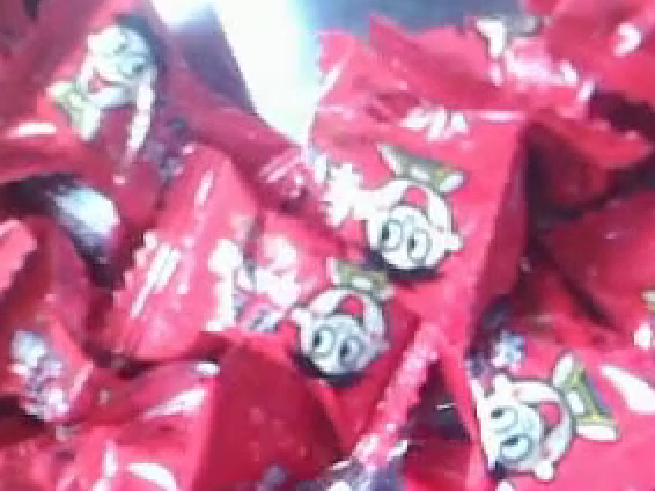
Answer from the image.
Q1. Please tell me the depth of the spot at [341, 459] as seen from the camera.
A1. 14.5 cm

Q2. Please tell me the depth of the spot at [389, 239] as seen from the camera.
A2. 13.2 cm

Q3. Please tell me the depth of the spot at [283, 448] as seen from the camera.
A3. 14.1 cm

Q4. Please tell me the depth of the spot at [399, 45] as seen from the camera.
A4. 13.0 cm

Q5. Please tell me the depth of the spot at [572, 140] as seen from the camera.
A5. 11.9 cm

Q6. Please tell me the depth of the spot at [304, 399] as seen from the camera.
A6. 14.0 cm

